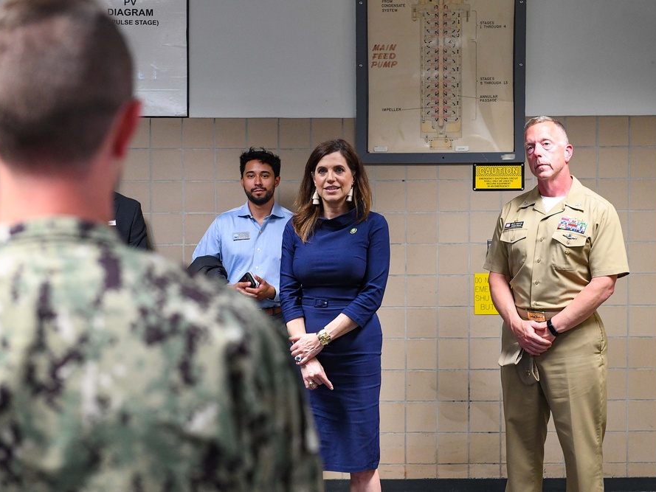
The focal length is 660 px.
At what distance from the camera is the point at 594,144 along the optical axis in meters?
3.63

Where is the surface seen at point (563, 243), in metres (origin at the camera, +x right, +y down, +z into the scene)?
(0.95, -0.01, 2.69)

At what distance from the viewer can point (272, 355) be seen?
0.63 metres

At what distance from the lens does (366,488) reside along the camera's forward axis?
108 inches

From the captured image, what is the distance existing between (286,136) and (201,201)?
58cm

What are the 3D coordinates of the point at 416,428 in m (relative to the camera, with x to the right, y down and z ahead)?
(0.48, 1.00, 3.63)

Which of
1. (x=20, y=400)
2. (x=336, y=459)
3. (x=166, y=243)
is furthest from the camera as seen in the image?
(x=166, y=243)

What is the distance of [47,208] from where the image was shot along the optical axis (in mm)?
617

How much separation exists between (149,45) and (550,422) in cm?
299

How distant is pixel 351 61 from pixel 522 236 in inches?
56.7

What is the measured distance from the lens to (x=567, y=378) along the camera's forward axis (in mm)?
2665

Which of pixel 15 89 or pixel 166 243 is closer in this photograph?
pixel 15 89

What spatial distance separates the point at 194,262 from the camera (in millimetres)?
3194

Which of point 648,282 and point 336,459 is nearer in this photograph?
point 336,459

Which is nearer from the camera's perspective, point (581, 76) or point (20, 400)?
point (20, 400)

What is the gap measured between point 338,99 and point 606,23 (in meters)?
1.52

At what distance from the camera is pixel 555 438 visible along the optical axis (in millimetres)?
3625

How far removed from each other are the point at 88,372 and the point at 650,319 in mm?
3641

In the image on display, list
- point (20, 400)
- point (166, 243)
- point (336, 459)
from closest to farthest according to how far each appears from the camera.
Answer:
point (20, 400), point (336, 459), point (166, 243)

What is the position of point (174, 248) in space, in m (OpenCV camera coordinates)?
(-0.83, 0.02, 3.60)

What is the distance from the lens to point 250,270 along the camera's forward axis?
10.7ft

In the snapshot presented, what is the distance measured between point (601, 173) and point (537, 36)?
83cm

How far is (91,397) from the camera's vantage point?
1.92ft
